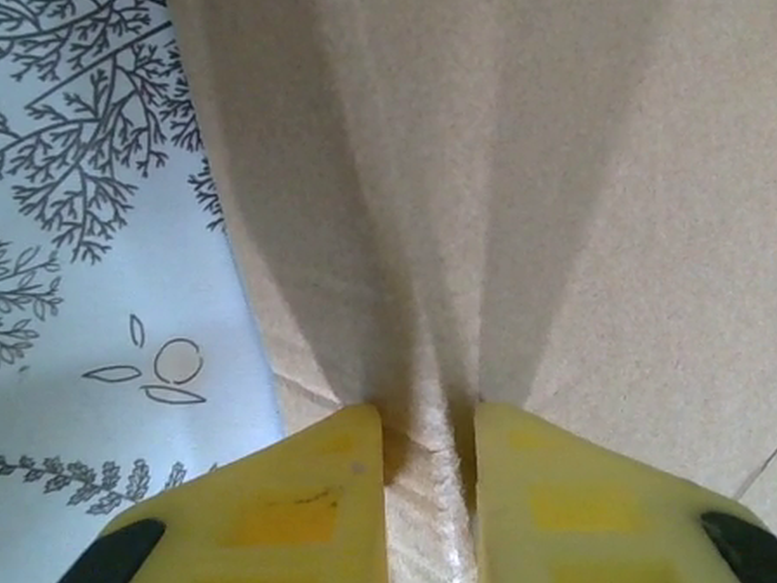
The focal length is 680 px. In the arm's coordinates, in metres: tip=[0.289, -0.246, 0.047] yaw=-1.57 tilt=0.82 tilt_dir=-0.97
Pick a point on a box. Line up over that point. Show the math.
Box: pixel (552, 125)
Spot straight below the gripper: (431, 442)
Error right in the image ≈ 0.016 m
Error up in the image ≈ 0.044 m
Image right, in the arm's axes = (cos(yaw), sin(yaw)) = (cos(-1.57), sin(-1.57)) = (0.001, -1.000)
Image up, in the arm's axes = (-sin(yaw), cos(yaw)) = (1.000, 0.001)
Move = error right × image right + error up × image up = 0.016 × (0.001, -1.000) + 0.044 × (1.000, 0.001) = (0.044, -0.016) m
Goal = tip + move = (0.289, -0.246) + (0.044, -0.016) = (0.333, -0.262) m
Length of the move = √(0.044² + (-0.016)²) = 0.047 m
Lined up to begin with (within 0.02 m)? 0.047 ≥ 0.02, so no
